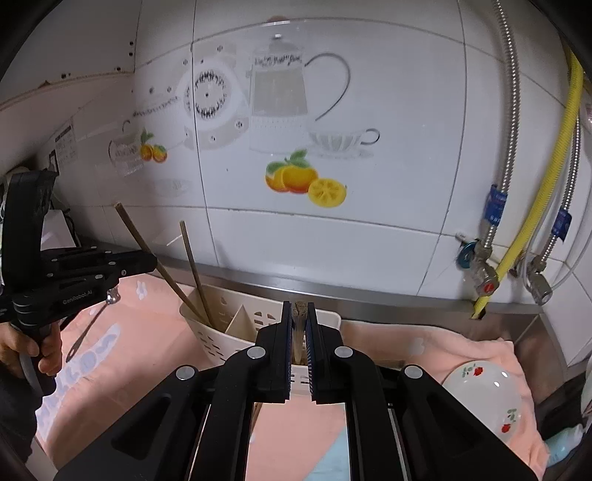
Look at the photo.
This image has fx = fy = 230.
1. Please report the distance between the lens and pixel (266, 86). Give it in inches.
8.0 in.
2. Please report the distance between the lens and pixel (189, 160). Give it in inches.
10.9 in.
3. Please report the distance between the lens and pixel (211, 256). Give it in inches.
14.5 in.
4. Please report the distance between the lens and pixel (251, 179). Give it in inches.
10.8 in.
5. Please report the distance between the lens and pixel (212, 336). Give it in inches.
9.8 in.
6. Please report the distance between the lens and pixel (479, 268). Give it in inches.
8.1 in.
